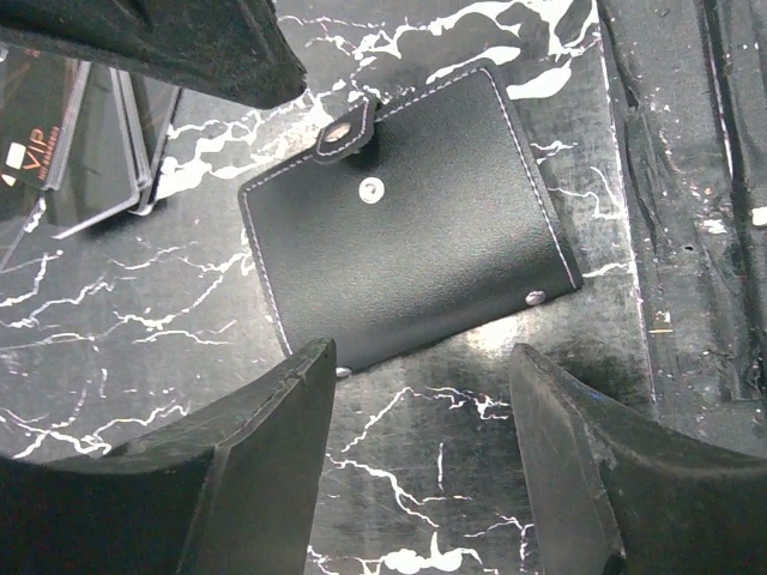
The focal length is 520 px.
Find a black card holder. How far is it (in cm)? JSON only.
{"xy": [410, 246], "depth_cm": 16.9}
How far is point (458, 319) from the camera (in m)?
0.171
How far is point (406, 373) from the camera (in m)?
0.189
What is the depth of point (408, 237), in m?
0.169
